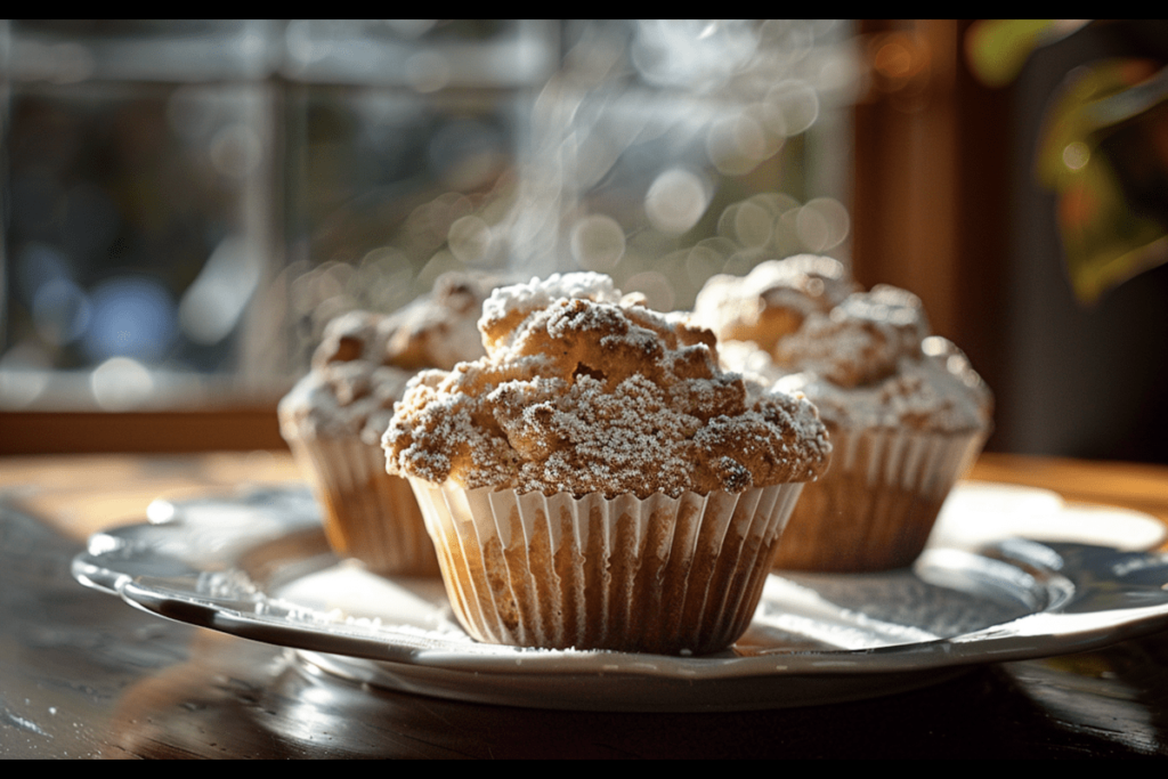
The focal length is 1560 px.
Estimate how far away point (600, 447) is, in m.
0.286
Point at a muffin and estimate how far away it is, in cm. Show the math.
Position in the image: (600, 473)
Opposite edges: (400, 403), (776, 540)
Apparent span = sqrt((776 - 400)^2 + (540 - 403)^2) = 400 px
Actual span ≈ 7.5 cm
Distance from the camera = focal length * actual span / apparent span = 1560 * 7.5 / 400 = 29.2 cm
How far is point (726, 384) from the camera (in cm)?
29.6
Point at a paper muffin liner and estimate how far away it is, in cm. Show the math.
Position in the image: (606, 566)
Opposite edges: (438, 558), (768, 569)
Apparent span = sqrt((768 - 438)^2 + (569 - 558)^2) = 330 px
Actual span ≈ 6.2 cm
Distance from the camera = focal length * actual span / apparent span = 1560 * 6.2 / 330 = 29.3 cm
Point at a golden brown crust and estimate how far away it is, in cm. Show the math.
Position in the image: (600, 411)
Opposite edges: (404, 400), (821, 425)
Apparent span = sqrt((821 - 404)^2 + (425 - 400)^2) = 418 px
Actual span ≈ 7.8 cm
Distance from the camera = focal length * actual span / apparent span = 1560 * 7.8 / 418 = 29.1 cm
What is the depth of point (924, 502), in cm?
37.5
